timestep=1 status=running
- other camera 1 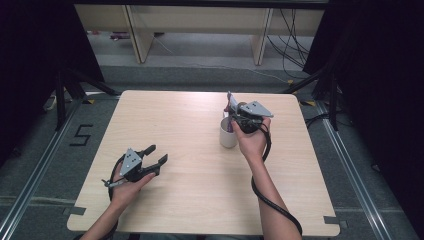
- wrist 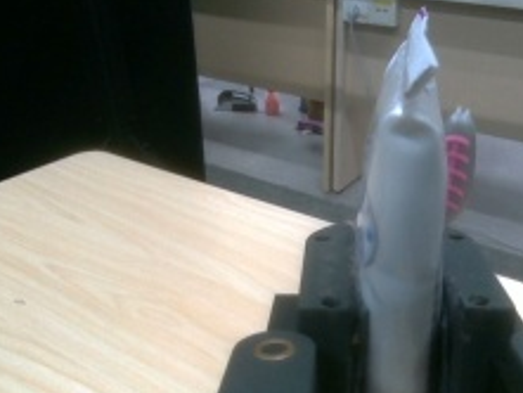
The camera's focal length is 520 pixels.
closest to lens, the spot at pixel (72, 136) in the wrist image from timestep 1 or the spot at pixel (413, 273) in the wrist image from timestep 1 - The spot at pixel (413, 273) in the wrist image from timestep 1
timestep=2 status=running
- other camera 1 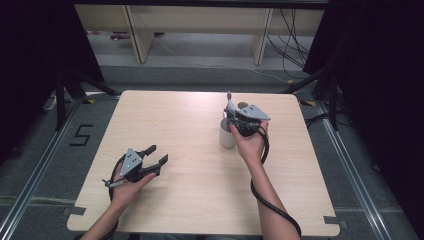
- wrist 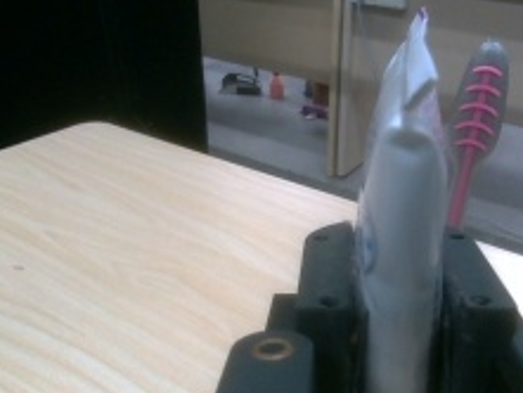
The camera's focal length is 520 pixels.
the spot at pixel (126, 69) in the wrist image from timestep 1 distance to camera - 1.5 metres
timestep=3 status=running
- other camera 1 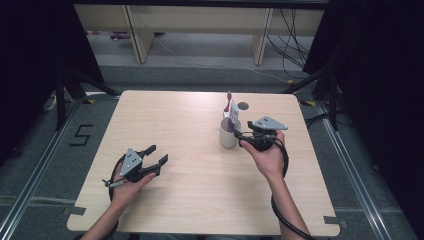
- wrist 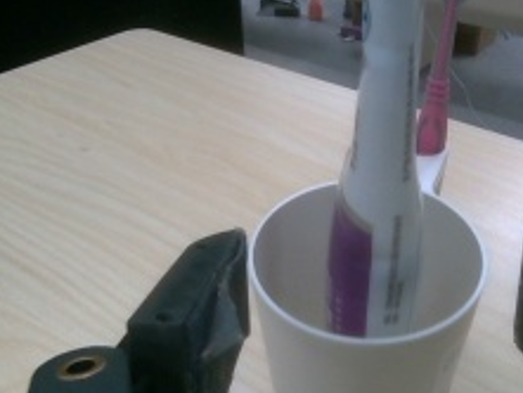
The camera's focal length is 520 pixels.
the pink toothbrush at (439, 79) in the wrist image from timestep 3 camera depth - 0.2 metres
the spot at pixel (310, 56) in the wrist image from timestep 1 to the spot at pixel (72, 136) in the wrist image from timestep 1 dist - 0.7 metres
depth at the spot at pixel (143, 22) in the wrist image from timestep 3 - 1.6 metres
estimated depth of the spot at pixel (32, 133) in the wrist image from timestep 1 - 1.4 metres
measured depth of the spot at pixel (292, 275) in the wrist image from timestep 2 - 0.3 metres
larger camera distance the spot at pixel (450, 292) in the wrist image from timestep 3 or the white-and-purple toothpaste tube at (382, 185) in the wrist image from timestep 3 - The spot at pixel (450, 292) in the wrist image from timestep 3
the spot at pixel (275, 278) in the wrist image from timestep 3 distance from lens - 0.2 metres
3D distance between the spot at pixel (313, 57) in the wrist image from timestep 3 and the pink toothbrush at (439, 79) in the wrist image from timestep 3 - 2.0 metres
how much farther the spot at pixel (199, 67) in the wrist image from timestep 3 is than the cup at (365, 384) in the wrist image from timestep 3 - 0.4 metres
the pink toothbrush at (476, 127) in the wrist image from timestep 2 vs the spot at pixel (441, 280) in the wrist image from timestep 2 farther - The pink toothbrush at (476, 127) in the wrist image from timestep 2
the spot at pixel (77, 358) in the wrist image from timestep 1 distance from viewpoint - 0.3 metres
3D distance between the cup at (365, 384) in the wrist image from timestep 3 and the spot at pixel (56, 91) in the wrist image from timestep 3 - 0.4 metres
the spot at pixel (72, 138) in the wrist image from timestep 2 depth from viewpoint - 0.5 metres
